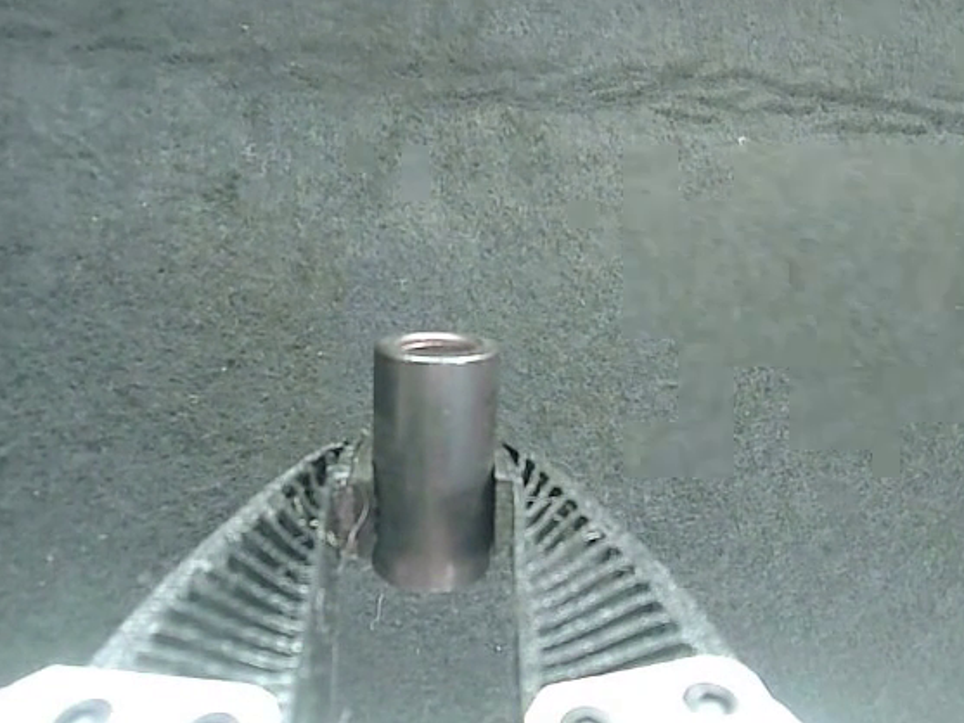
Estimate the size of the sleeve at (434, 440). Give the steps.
True size: about 4.0 cm
Opposite edges: (431, 590), (437, 332)
Size in pixels = sqrt((437 - 431)^2 + (590 - 332)^2) = 258 px
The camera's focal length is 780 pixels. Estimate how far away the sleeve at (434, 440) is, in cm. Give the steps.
Distance = focal length * true size / size in pixels = 780 * 4.0 / 258 = 12.1 cm
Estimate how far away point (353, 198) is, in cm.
17.0
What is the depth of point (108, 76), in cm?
16.1
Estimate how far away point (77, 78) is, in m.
0.159
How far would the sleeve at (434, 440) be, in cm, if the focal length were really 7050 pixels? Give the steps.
Distance = focal length * true size / size in pixels = 7050 * 4.0 / 258 = 109.3 cm
